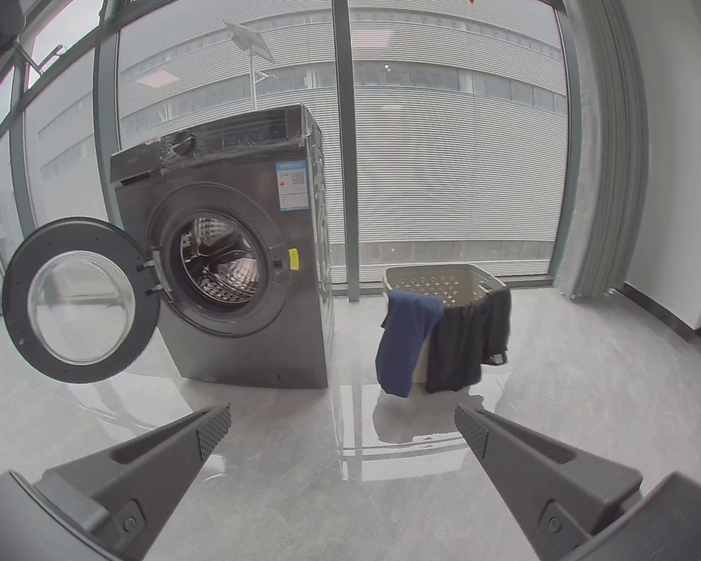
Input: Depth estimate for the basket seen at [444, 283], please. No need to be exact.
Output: 90 centimetres
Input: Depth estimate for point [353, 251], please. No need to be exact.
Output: 124 centimetres
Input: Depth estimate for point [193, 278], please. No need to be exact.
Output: 69 centimetres
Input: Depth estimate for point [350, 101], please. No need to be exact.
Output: 95 centimetres
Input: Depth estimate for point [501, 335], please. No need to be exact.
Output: 67 centimetres
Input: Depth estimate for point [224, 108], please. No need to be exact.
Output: 102 centimetres
